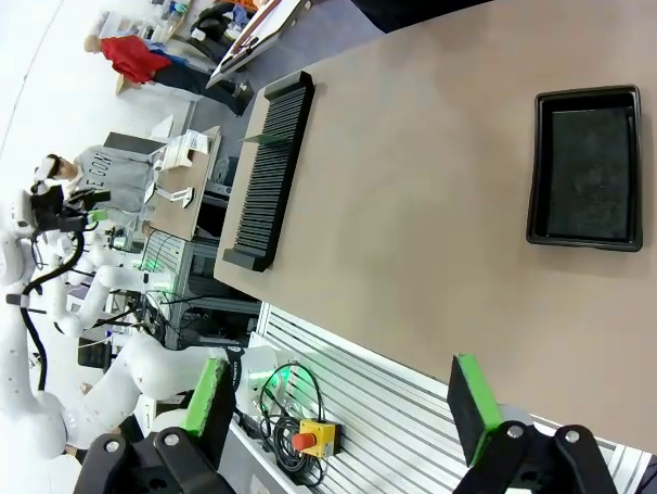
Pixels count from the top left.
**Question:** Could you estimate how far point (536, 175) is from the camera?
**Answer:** 40.7 cm

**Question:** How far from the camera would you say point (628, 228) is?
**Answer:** 32.4 cm

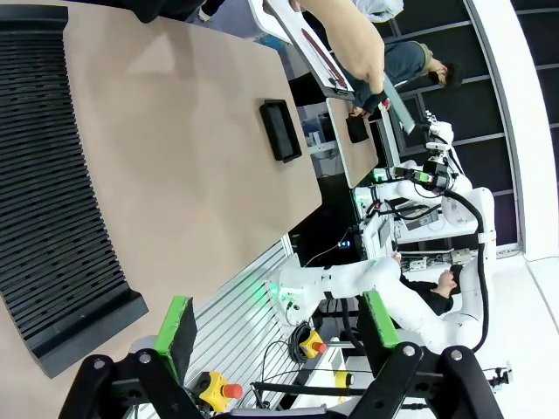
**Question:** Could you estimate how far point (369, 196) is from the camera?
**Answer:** 205.2 cm

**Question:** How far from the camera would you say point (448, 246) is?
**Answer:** 476.4 cm

